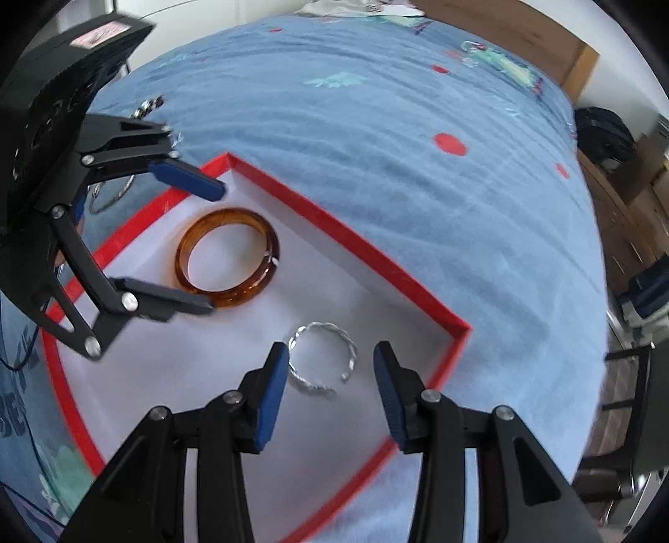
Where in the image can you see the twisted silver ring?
(322, 361)

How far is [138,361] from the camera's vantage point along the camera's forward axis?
0.420 ft

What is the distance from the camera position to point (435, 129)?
0.852 feet

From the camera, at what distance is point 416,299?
0.13 m

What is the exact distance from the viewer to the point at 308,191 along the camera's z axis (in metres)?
0.19

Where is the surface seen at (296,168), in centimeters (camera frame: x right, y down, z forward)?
(-2.9, -9.5, 20.1)

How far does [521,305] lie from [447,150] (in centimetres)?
18.7

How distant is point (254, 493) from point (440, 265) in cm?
18.8

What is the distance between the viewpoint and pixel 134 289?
8.9 cm

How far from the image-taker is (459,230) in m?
0.18

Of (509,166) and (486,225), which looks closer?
(486,225)

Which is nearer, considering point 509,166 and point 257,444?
point 257,444

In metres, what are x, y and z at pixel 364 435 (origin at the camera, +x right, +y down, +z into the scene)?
(0.018, 0.085, 0.121)

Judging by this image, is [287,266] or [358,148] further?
[358,148]

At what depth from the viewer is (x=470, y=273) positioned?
16.5 centimetres

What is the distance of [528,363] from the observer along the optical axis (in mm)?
138

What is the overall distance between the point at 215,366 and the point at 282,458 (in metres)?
0.07

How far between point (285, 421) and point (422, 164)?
0.24m
